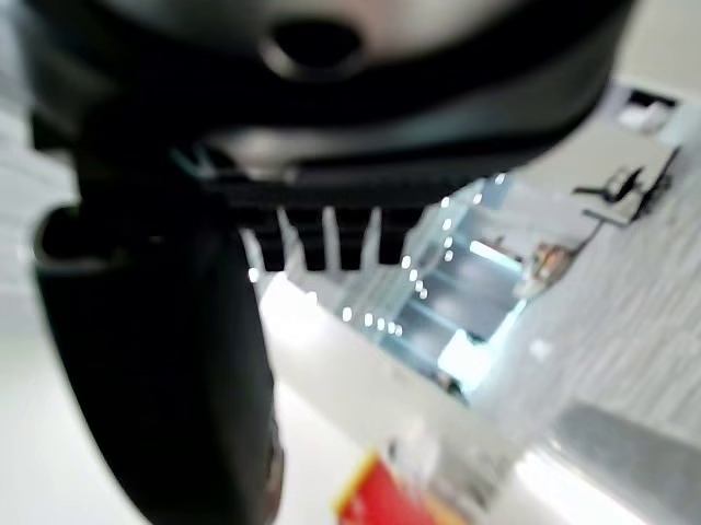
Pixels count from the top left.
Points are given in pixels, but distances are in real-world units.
* **distance from the spot at column 256, row 198 to the spot at column 388, row 123:** 3 centimeters
* **the spot at column 365, row 184 distance to camera:** 7 centimeters
* **closest between the spot at column 264, row 220 and the spot at column 42, row 97:** the spot at column 42, row 97
